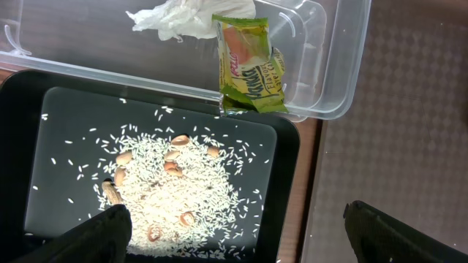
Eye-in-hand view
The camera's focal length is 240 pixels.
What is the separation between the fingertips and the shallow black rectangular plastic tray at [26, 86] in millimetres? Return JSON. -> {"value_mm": 230}
